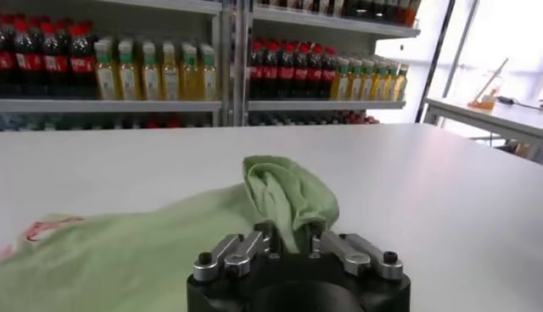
Operator: Find the depth of pixel (334,80). I need it in cm. No need to be exact. Tell me briefly.
Robot: The depth of pixel (334,80) is 132 centimeters.
Operator: i need the depth for pixel (344,182)
I need it in cm. No need to be exact. Tell me briefly.
Robot: From the viewpoint of this photo, pixel (344,182) is 46 centimeters away.
Operator: Work out how far pixel (6,130) is from the camera's viewpoint. I need it in cm. No need to be exact. Tell me briefly.
Robot: In camera coordinates, pixel (6,130) has a depth of 102 centimeters.
Operator: Tell me the distance from the viewpoint to pixel (210,100). I need it in cm. No need to be exact. Tell me briefly.
Robot: Pixel (210,100) is at a depth of 112 centimeters.
Operator: Is the camera closer to pixel (156,151) than to pixel (95,178)? (yes/no)
Robot: no
Operator: From where this photo was taken, how far away is pixel (114,65) (cm)? No need to be exact. Tell me briefly.
Robot: Seen from the camera, pixel (114,65) lies at a depth of 98 centimeters.
Operator: How distant is pixel (95,178) from pixel (156,151) (cm)? No need to be exact. Tell me briefly.
Robot: Pixel (95,178) lies at a distance from pixel (156,151) of about 12 centimeters.
